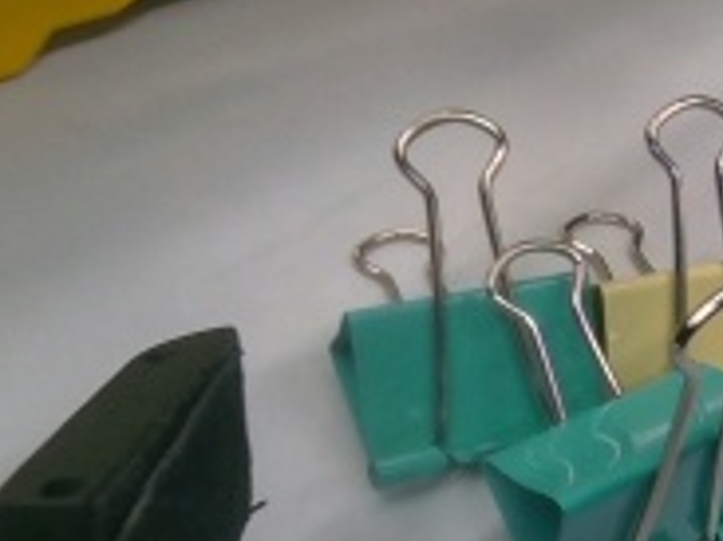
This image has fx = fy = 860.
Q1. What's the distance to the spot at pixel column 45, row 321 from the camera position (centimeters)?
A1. I'd say 15.1 cm.

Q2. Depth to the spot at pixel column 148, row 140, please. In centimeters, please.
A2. Close to 18.4 cm.

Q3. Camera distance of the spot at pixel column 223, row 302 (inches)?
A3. The camera is 6.2 in from the spot at pixel column 223, row 302.

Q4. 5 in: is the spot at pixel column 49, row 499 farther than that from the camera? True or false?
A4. False

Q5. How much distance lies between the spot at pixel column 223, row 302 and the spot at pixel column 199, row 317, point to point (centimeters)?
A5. 0.6 cm or so.

